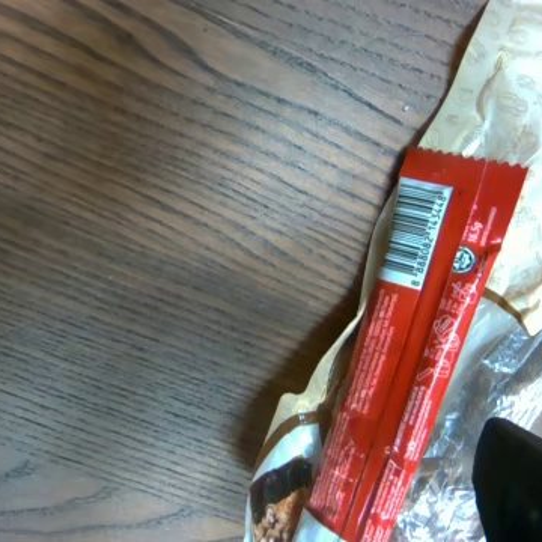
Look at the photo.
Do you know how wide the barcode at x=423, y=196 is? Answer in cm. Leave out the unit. 1.3
